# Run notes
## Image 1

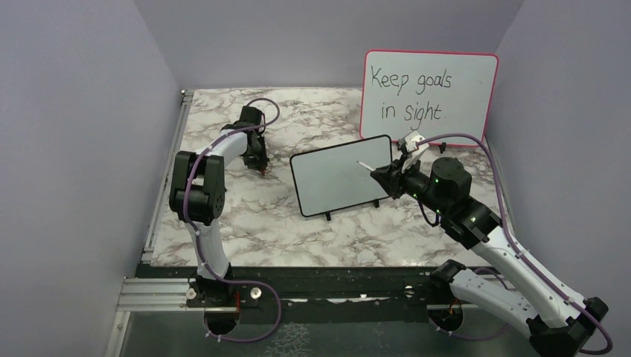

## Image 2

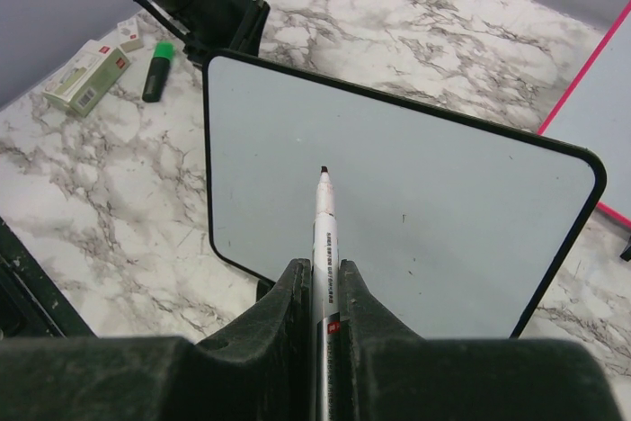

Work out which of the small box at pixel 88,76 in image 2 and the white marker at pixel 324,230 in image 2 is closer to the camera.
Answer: white marker
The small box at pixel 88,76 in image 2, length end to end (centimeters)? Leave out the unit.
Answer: 11.7
